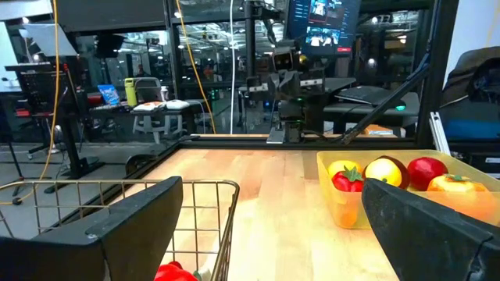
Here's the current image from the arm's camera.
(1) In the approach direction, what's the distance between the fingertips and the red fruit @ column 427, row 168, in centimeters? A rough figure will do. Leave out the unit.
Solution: 27
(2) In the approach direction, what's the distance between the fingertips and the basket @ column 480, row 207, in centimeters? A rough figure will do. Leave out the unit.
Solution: 21
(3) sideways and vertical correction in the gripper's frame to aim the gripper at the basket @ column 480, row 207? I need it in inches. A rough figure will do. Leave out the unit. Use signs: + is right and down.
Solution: [13, 6]
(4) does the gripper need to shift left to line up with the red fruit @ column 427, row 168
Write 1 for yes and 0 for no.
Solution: 0
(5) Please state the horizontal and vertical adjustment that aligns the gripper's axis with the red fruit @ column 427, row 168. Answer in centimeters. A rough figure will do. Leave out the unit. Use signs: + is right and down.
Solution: [27, 12]
